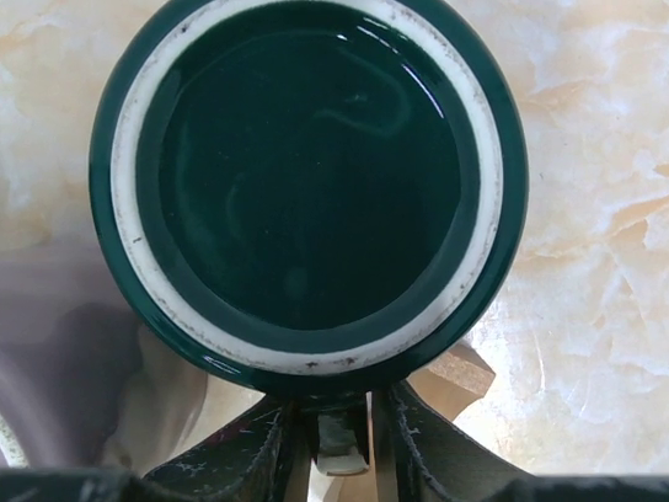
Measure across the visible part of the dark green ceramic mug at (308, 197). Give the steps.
Actual size ≈ 8.0 cm
Edge pixels: (91, 197), (525, 197)
Size in the image = 525 − 91 = 434 px
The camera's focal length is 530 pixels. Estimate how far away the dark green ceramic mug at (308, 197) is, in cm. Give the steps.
Depth = focal length × actual size / size in the image = 530 × 8.0 / 434 = 9.8 cm
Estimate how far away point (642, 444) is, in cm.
19.4
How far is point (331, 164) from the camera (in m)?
0.094
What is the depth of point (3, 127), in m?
0.172
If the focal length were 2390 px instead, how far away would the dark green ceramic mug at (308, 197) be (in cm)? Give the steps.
Depth = focal length × actual size / size in the image = 2390 × 8.0 / 434 = 44.1 cm
